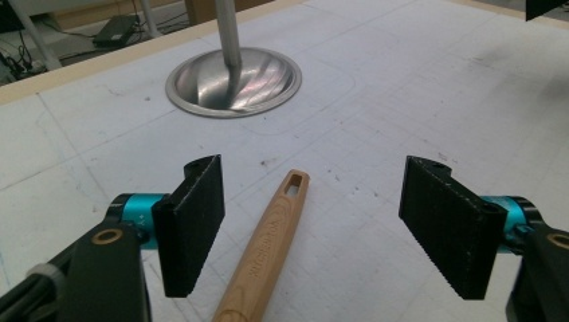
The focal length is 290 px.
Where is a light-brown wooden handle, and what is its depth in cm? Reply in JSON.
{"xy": [269, 250], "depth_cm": 16.3}
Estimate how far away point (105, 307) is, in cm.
4.6
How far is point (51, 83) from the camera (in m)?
0.319
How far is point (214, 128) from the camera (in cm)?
26.5
